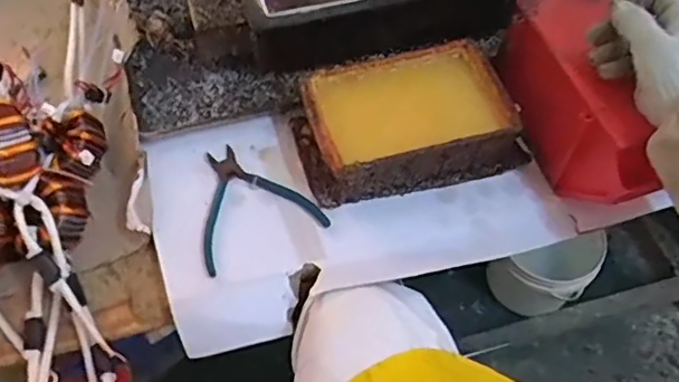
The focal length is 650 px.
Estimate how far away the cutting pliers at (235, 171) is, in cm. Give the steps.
Opposite edges: (210, 153), (210, 277)
Actual span parallel to the image plane ≈ 12.7 cm
Apparent span = 277 - 153 = 124 px
Distance from the camera = focal length · actual span / apparent span = 650 · 12.7 / 124 = 66.6 cm
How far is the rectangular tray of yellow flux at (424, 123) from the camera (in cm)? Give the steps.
Opposite edges: (296, 147), (511, 100)
Actual span parallel to the image plane ≈ 23.2 cm
Apparent span = √((511 - 296)² + (147 - 100)²) = 220 px
Distance from the camera = focal length · actual span / apparent span = 650 · 23.2 / 220 = 68.5 cm
